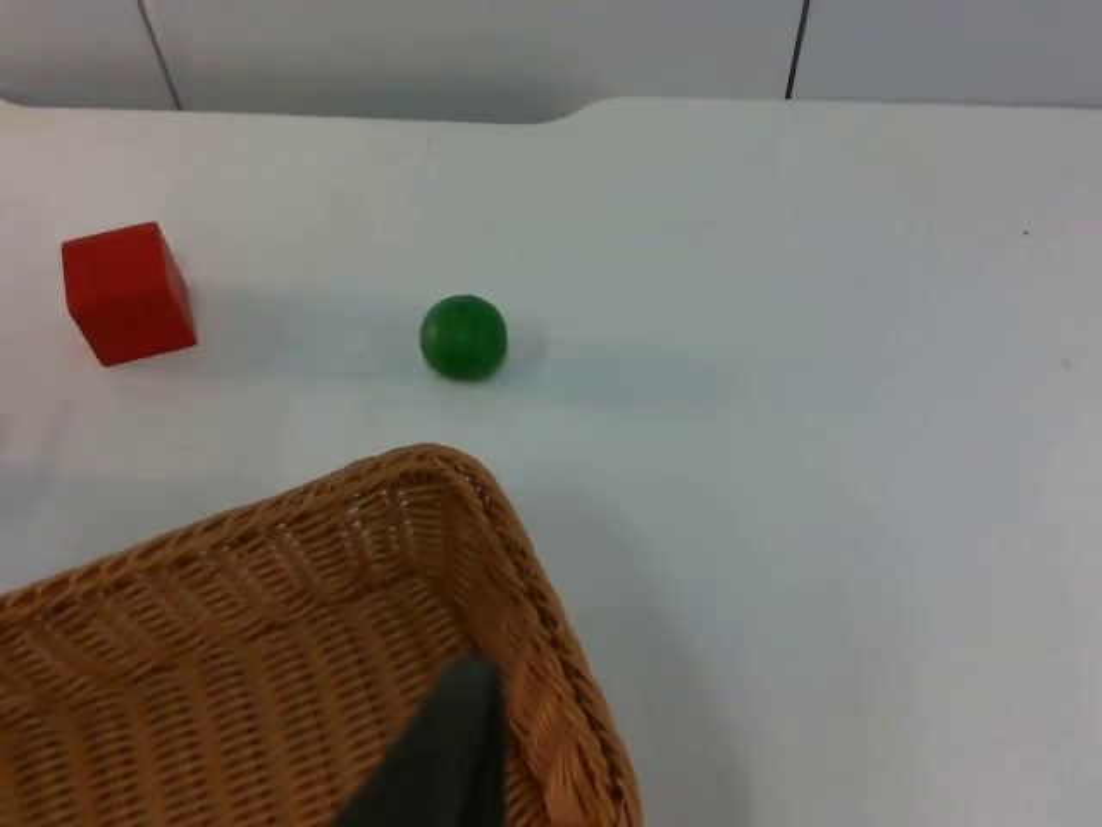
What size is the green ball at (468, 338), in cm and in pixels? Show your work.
Real size: about 4.4 cm
Endpoints: (419, 338), (507, 338)
Size in the image = 507 - 419 = 88 px
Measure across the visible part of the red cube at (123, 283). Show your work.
Real size: about 6.7 cm
Endpoints: (111, 232), (141, 359)
Size in the image = sqrt((141 - 111)^2 + (359 - 232)^2) = 130 px
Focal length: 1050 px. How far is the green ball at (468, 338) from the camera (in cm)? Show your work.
Distance = focal length * real size / size in the image = 1050 * 4.4 / 88 = 52.5 cm
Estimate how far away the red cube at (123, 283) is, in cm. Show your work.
Distance = focal length * real size / size in the image = 1050 * 6.7 / 130 = 54.1 cm
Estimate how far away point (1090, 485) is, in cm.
50.5
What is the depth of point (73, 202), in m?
0.634
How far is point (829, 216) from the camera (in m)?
0.614
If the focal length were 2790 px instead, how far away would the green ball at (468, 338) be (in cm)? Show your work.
Distance = focal length * real size / size in the image = 2790 * 4.4 / 88 = 139.5 cm
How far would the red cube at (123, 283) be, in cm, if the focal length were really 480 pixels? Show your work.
Distance = focal length * real size / size in the image = 480 * 6.7 / 130 = 24.7 cm
